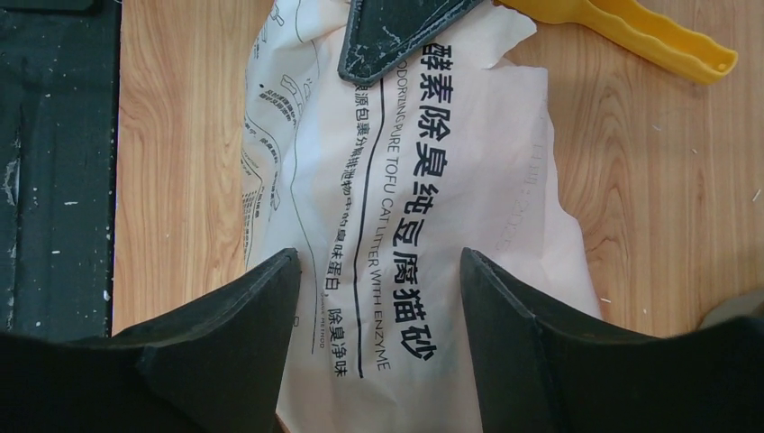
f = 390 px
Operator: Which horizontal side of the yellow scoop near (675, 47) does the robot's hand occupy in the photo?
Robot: Left
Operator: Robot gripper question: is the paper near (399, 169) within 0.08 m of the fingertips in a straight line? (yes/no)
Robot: Yes
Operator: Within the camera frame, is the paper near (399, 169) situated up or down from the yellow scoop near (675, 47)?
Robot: Down
